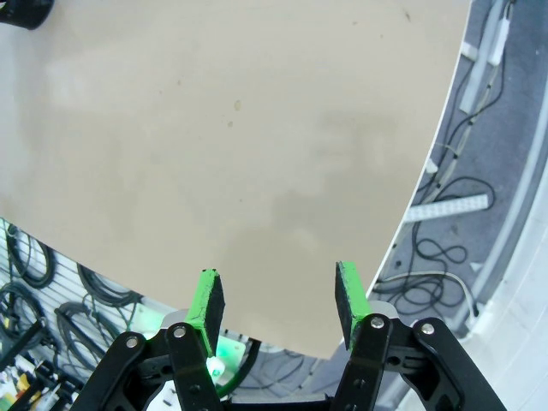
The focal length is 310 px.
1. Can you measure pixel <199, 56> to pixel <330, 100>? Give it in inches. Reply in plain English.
A string stretched from pixel <199, 56> to pixel <330, 100> would measure 6.3in.
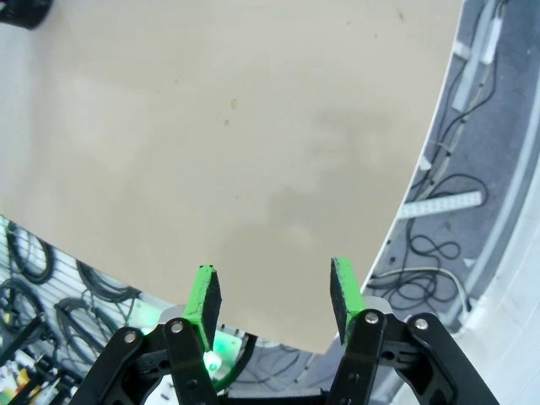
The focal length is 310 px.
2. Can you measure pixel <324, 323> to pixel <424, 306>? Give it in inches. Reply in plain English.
A string stretched from pixel <324, 323> to pixel <424, 306> would measure 48.2in.
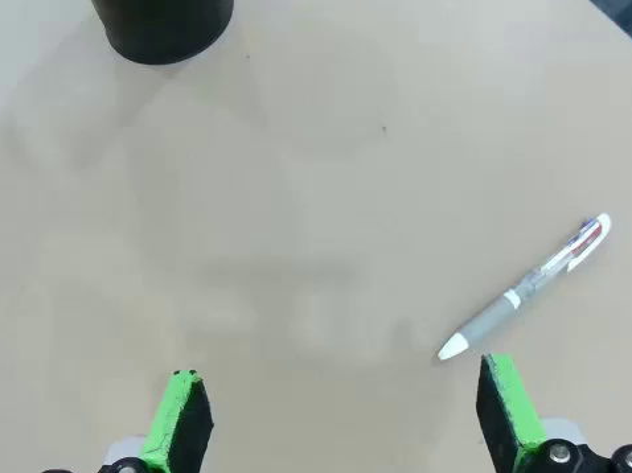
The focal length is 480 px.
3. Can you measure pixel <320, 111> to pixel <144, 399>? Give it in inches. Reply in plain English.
A string stretched from pixel <320, 111> to pixel <144, 399> would measure 7.2in.
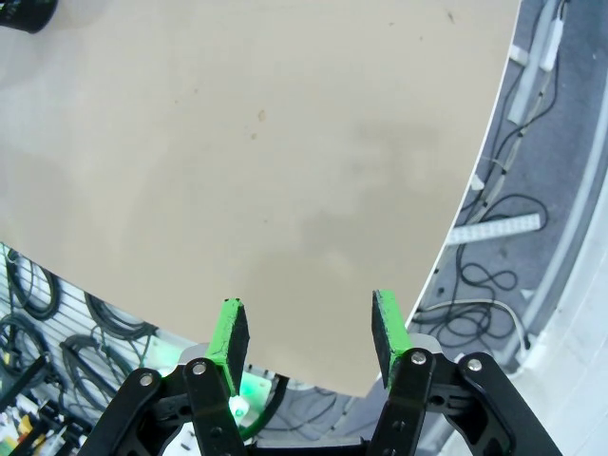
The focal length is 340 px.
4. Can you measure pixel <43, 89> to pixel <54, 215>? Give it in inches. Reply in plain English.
A string stretched from pixel <43, 89> to pixel <54, 215> would measure 7.0in.
